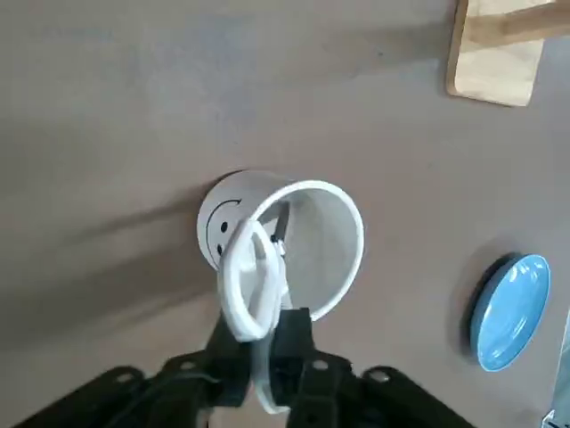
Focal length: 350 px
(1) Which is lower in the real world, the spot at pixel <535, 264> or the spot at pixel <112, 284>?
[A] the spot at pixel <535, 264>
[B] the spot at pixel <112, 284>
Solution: [B]
